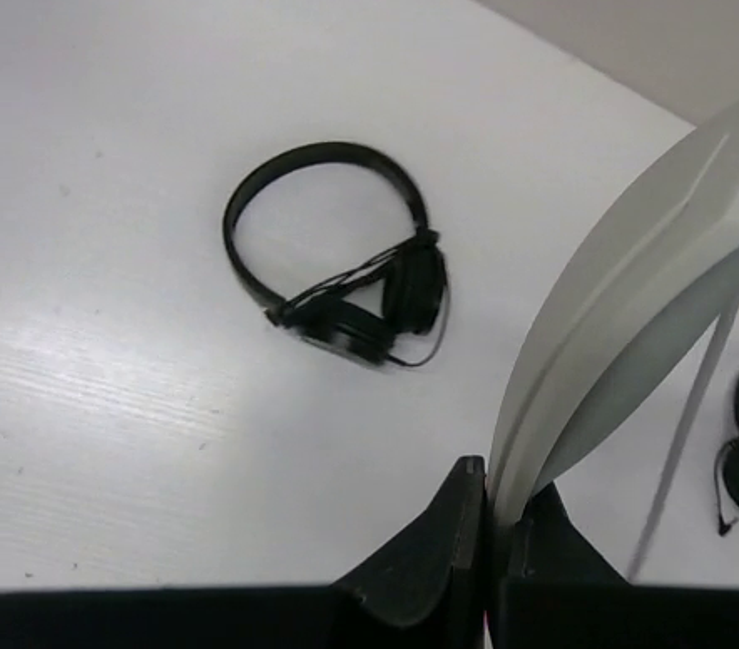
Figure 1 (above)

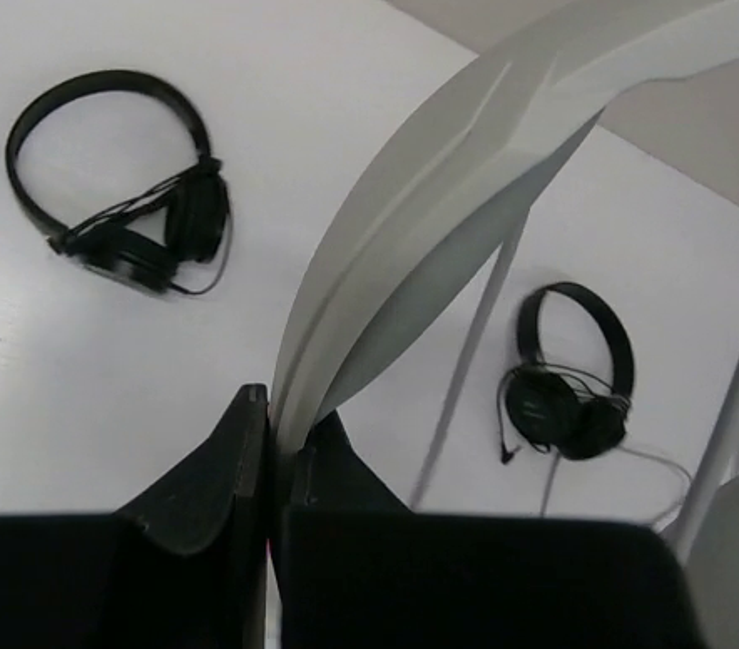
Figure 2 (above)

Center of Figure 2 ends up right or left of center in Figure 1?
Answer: right
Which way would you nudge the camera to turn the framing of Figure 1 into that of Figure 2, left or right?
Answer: right
